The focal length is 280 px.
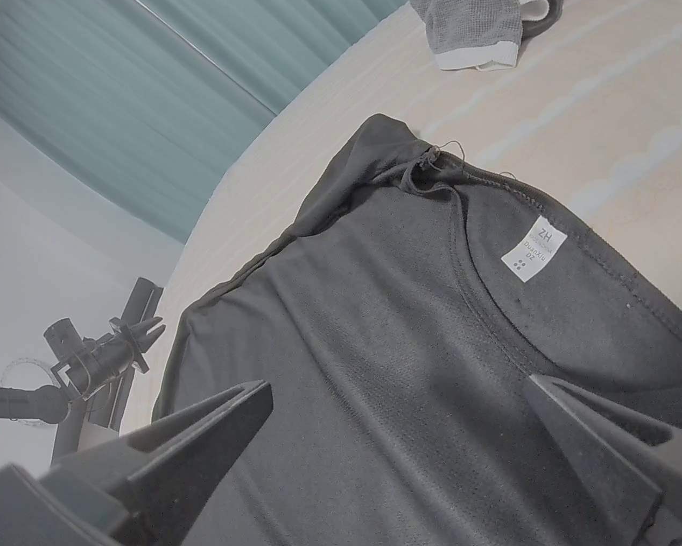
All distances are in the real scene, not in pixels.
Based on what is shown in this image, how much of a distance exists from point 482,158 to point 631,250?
0.387 feet

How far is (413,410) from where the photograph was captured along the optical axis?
127 millimetres

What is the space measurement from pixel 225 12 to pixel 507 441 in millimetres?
1783

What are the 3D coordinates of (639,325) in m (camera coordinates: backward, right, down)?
(-0.068, 0.111, 0.024)

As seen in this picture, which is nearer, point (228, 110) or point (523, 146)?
point (523, 146)

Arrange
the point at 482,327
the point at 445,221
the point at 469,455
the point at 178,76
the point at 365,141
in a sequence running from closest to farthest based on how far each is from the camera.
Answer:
the point at 469,455 < the point at 482,327 < the point at 445,221 < the point at 365,141 < the point at 178,76

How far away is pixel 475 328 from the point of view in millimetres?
123

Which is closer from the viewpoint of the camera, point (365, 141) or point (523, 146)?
point (523, 146)

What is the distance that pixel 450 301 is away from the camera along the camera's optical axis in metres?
0.139

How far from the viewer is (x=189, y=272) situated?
79.1cm

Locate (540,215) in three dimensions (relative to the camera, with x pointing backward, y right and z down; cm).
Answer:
(-11.8, 10.2, -2.8)

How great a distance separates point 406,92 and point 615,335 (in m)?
0.346

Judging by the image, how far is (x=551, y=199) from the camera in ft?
0.372

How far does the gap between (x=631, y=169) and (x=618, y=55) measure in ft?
0.394

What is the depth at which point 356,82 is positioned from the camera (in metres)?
0.496

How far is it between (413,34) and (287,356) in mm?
583

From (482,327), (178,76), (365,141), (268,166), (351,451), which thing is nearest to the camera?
(482,327)

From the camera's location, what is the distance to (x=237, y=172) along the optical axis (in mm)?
1082

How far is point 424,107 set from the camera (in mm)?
253

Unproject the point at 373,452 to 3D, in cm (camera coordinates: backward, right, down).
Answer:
(-13.3, 1.4, 9.3)

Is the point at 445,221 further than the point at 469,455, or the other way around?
the point at 445,221

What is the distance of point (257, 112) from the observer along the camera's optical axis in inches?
58.54

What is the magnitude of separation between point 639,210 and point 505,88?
163mm
